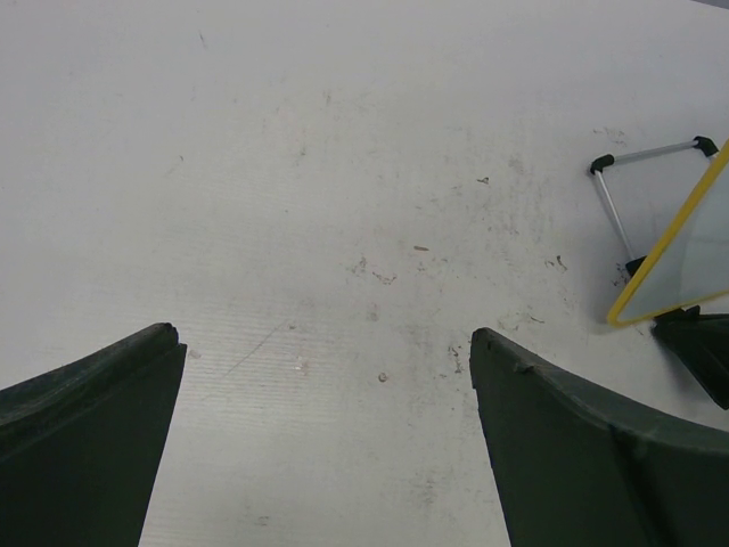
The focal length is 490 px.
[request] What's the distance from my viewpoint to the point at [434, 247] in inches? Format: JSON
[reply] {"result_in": 16.1}
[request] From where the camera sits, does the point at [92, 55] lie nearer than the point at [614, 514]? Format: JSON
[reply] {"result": false}
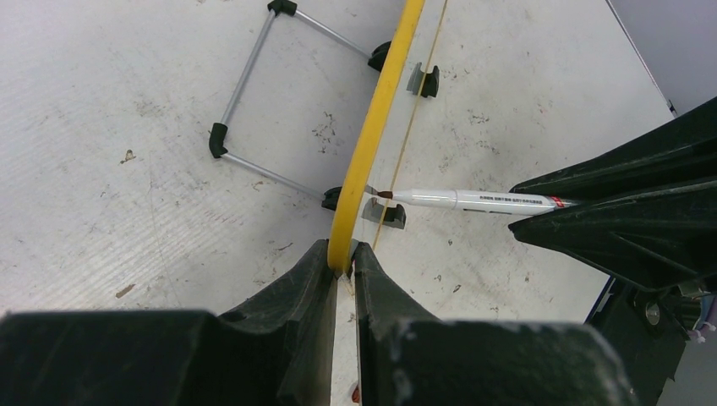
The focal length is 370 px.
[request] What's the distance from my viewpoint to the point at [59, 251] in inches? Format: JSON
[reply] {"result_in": 9.1}
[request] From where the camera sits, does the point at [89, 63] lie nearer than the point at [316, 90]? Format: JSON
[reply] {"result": true}
